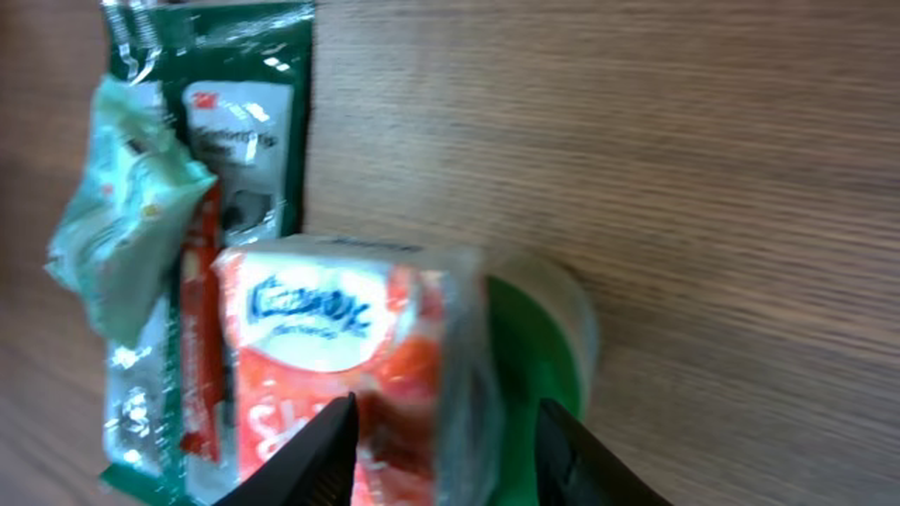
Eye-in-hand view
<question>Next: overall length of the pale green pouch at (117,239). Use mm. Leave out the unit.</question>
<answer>95</answer>
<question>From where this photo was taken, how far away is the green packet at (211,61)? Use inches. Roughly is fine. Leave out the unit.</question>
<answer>9</answer>
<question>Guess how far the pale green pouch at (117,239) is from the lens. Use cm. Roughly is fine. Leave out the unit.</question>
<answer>20</answer>
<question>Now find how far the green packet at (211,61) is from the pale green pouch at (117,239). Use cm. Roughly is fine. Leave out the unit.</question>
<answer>10</answer>
